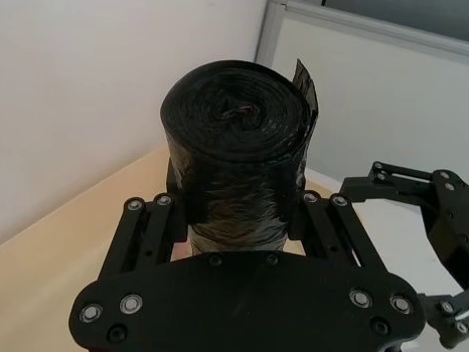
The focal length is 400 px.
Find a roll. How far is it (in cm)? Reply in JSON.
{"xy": [238, 123], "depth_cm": 13.5}
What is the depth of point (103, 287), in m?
0.12
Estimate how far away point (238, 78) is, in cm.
14.4
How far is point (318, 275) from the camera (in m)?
0.13
